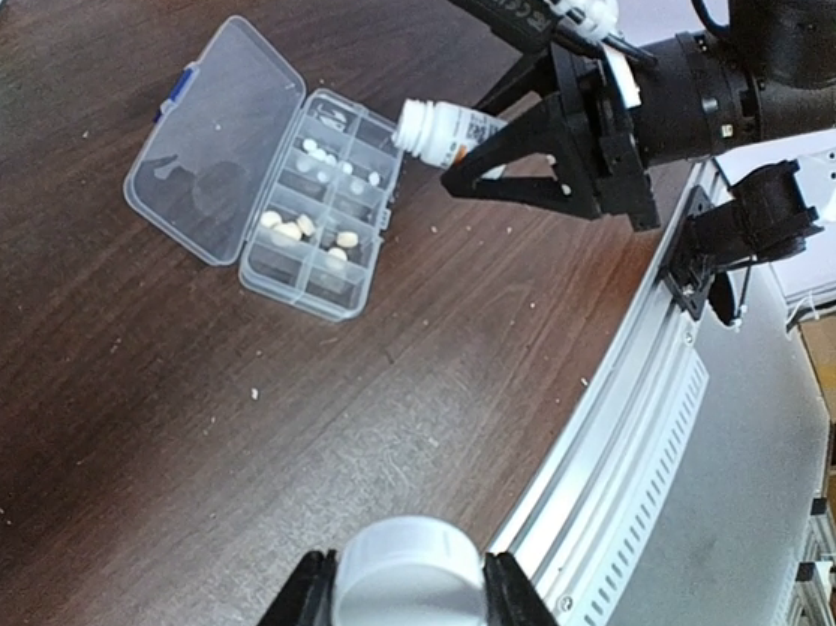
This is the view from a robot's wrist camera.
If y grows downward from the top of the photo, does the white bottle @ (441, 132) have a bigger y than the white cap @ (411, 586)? No.
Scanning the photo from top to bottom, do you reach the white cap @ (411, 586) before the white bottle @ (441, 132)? No.
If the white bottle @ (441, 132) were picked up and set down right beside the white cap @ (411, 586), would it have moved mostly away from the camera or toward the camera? Toward the camera.
